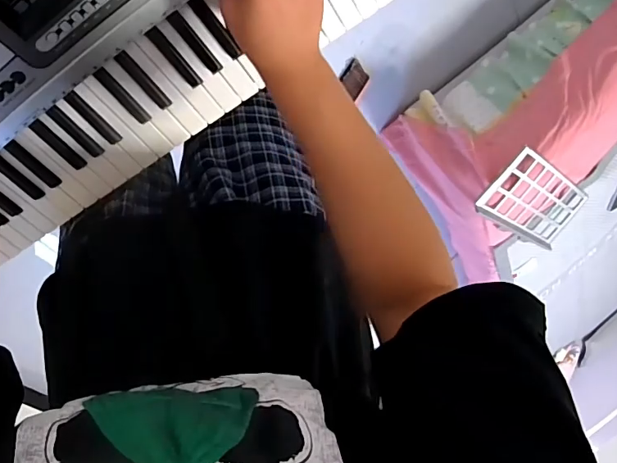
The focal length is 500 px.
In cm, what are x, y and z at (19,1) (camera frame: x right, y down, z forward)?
(-22.8, -18.9, 32.9)

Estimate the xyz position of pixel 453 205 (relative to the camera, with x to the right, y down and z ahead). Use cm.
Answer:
(40.1, -5.7, 133.7)

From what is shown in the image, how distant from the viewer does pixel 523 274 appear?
1504 mm

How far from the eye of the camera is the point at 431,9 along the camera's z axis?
4.203ft

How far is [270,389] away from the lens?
0.280 meters

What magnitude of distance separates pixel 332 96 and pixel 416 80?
1.123 metres

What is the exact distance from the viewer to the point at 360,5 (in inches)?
19.65

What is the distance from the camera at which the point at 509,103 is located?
1.255 m

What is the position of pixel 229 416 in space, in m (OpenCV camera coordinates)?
(-0.036, 0.098, 0.253)

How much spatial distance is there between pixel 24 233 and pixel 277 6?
431mm

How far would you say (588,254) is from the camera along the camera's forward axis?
66.07 inches

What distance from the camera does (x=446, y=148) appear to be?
125.6cm

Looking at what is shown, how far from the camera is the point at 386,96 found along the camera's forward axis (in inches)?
55.34

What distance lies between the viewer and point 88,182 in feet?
1.760
